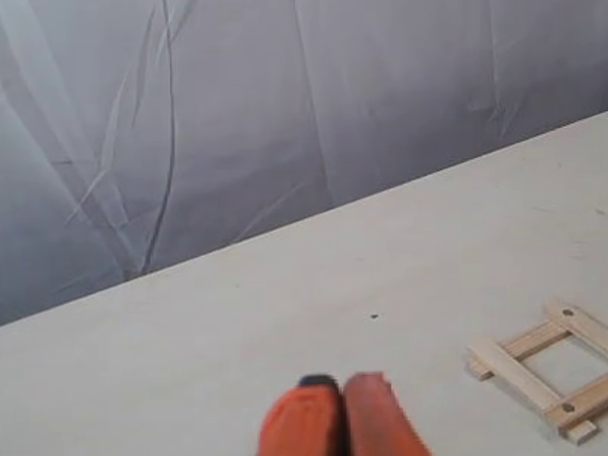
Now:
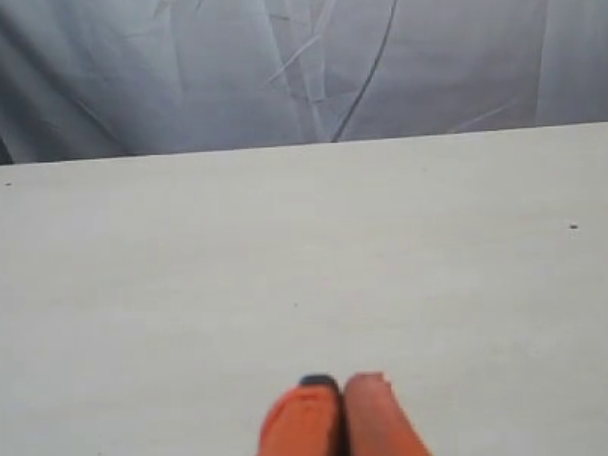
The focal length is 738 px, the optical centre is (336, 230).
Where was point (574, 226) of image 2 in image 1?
[374, 315]
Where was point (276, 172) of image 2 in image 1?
[96, 327]
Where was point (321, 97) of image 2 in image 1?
[125, 221]
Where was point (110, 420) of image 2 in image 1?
out of view
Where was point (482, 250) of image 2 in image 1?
[301, 365]
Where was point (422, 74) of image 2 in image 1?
[215, 177]
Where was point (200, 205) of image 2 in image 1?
[28, 388]
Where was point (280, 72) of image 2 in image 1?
[78, 210]
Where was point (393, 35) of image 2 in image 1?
[179, 150]
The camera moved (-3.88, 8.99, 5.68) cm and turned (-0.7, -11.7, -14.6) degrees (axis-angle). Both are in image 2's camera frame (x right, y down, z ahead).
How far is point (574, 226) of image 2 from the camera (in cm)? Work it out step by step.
In image 1: (374, 315)
Lens distortion: small
Without the rotation = (374, 315) rotated by (0.7, 11.7, 14.6) degrees = (504, 335)
Shift in y = 335 - 226 = 109 px
Pixels from centre = 335 - 230 = 105 px
Depth = (focal length * move down - pixels from centre * move ahead) / shift = (738 * 8.99 - 105 * 5.68) / 109 = (6634.62 - 596.4) / 109 = 6038.22 / 109 = 55.4 cm
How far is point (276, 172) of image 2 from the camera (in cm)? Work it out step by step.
In image 1: (96, 327)
Lens distortion: small
Without the rotation = (96, 327) rotated by (0.7, 11.7, 14.6) degrees = (238, 272)
Shift in y = 272 - 172 = 100 px
Pixels from centre = 272 - 230 = 42 px
Depth = (focal length * move down - pixels from centre * move ahead) / shift = (738 * 8.99 - 42 * 5.68) / 100 = (6634.62 - 238.56) / 100 = 6396.06 / 100 = 64.0 cm
